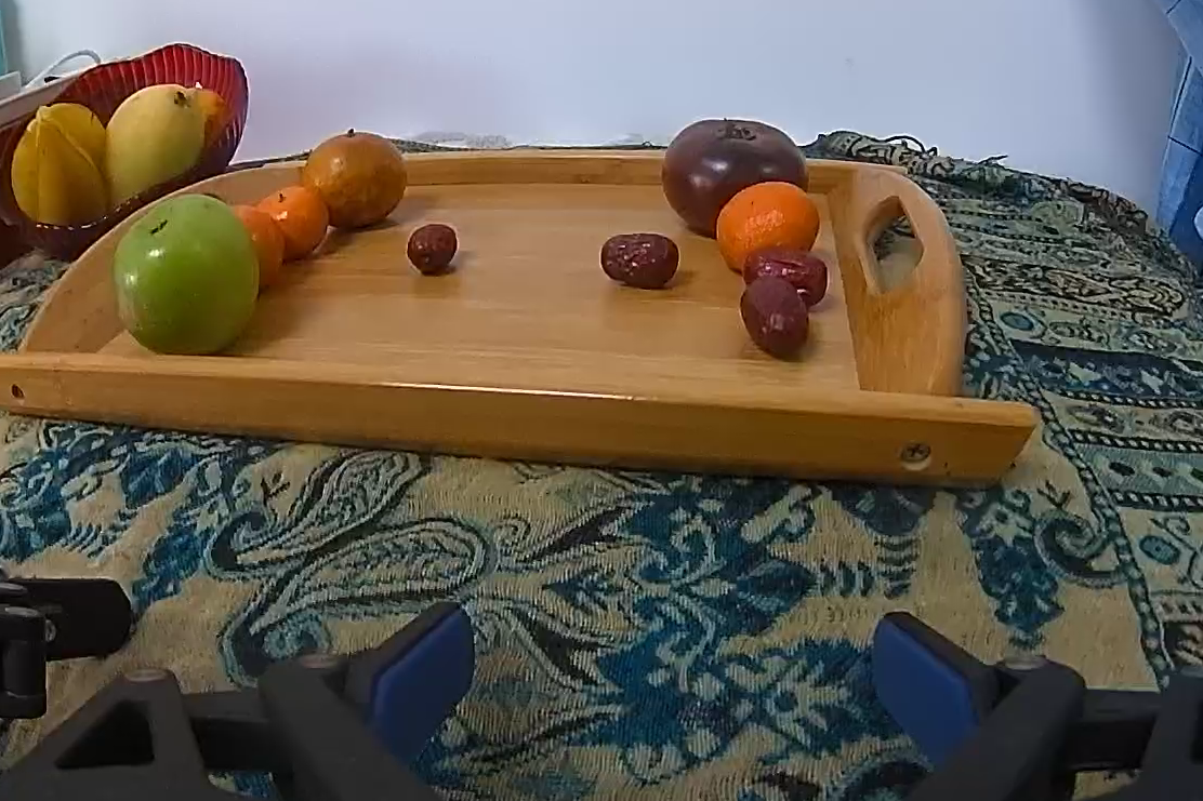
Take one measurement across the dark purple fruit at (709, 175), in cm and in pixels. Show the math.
Real size ~ 6.1 cm
Endpoints: (666, 198), (787, 135)
Size in the image = sqrt((787 - 666)**2 + (198 - 135)**2) = 136 px
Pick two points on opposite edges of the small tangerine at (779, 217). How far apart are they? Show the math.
Real size ~ 4.1 cm
Endpoints: (716, 239), (816, 206)
Size in the image = sqrt((816 - 716)**2 + (239 - 206)**2) = 105 px
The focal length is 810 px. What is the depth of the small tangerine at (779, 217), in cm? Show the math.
Depth = focal length * real size / size in the image = 810 * 4.1 / 105 = 31.6 cm
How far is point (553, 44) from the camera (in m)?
0.620
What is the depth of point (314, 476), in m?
0.216
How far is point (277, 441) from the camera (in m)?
0.228
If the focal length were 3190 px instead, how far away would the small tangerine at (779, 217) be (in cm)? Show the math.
Depth = focal length * real size / size in the image = 3190 * 4.1 / 105 = 124.6 cm
